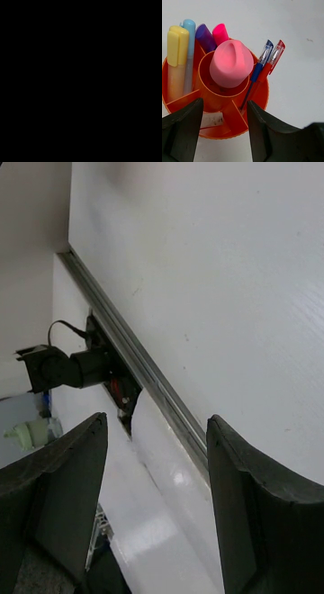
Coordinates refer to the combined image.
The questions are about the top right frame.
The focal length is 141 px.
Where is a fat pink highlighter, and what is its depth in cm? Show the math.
Position in the image: (231, 64)
Edges: (213, 80), (246, 47)
Size in the image = √((246 − 213)² + (80 − 47)²) = 47 px
Real size ≈ 4.7 cm
Depth = focal length × real size ÷ size in the image = 141 × 4.7 ÷ 47 = 14.1 cm
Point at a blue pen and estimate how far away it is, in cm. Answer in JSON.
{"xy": [260, 65], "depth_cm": 21.1}
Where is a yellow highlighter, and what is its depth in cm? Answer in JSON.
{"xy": [177, 53], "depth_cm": 16.2}
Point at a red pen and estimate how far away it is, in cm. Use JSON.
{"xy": [273, 59], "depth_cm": 20.3}
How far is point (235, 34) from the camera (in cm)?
34.9
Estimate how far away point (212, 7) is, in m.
0.358
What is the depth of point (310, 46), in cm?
42.7
